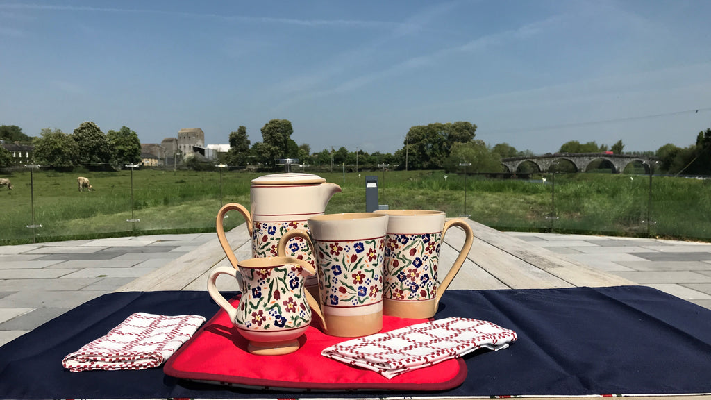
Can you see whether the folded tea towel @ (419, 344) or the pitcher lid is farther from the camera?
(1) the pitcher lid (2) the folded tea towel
1
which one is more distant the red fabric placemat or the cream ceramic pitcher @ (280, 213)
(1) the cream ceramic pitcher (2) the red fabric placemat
1
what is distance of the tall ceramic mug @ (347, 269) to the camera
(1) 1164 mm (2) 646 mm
2
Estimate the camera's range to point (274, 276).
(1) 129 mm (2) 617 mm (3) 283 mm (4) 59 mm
2
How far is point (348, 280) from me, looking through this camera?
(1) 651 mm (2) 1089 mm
1
